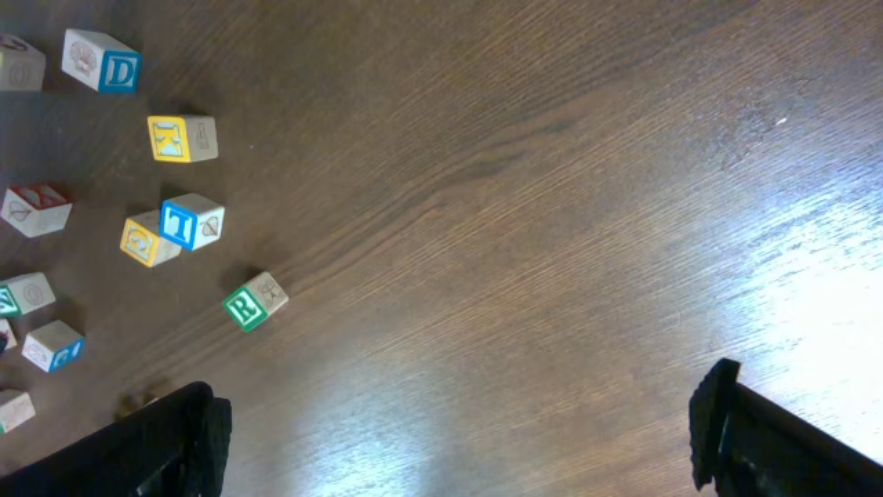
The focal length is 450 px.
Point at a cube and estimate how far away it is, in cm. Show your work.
Pixel: (258, 298)
Endpoints: (233, 319), (278, 284)
Size in the image = sqrt((278 - 233)^2 + (319 - 284)^2) = 57 px
Physical size ≈ 4.2 cm
Distance = focal length * physical size / size in the image = 450 * 4.2 / 57 = 33.2 cm
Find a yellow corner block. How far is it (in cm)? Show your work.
Pixel: (167, 126)
Endpoints: (166, 117), (172, 160)
Size in the image = sqrt((172 - 166)^2 + (160 - 117)^2) = 43 px
Physical size ≈ 3.0 cm
Distance = focal length * physical size / size in the image = 450 * 3.0 / 43 = 31.4 cm
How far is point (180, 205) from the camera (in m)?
0.329
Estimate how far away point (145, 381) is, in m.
0.436
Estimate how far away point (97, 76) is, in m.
0.305
